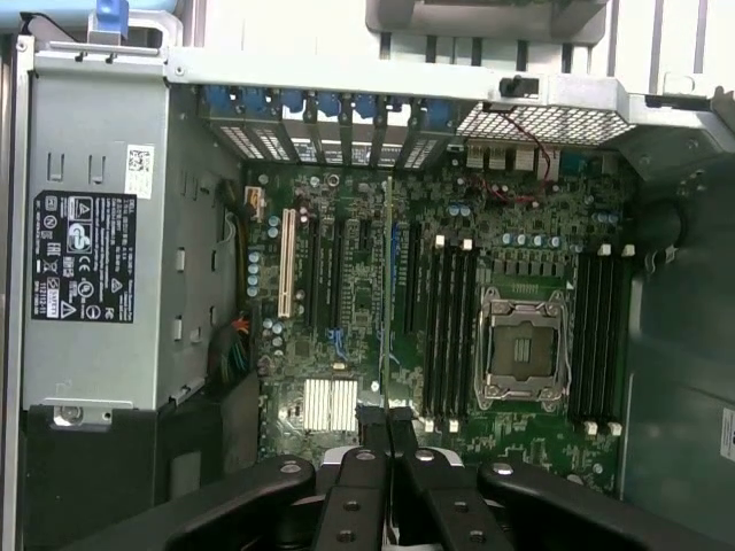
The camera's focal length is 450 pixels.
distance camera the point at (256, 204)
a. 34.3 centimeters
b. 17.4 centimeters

a

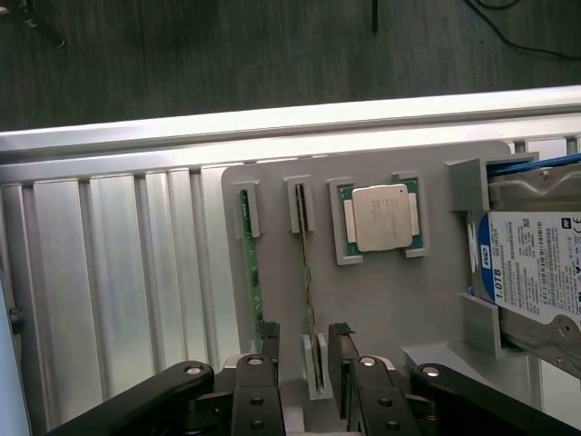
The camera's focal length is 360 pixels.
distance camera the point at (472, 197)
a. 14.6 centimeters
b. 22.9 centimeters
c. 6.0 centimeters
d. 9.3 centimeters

b

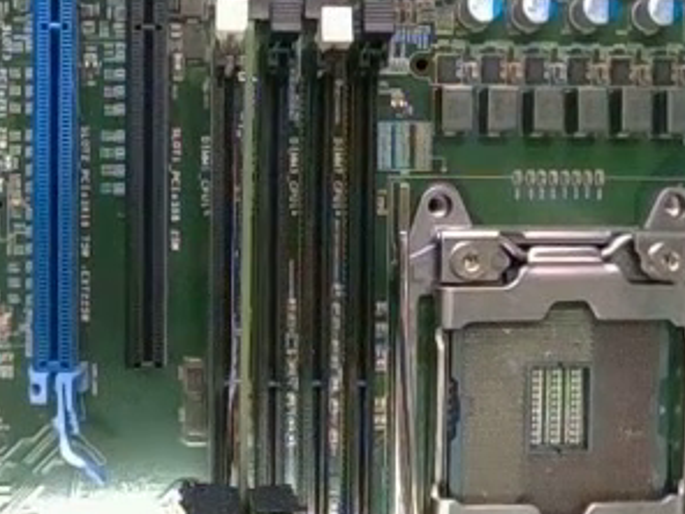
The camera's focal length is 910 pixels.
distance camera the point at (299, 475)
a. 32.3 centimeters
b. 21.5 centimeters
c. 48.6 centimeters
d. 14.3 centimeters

b

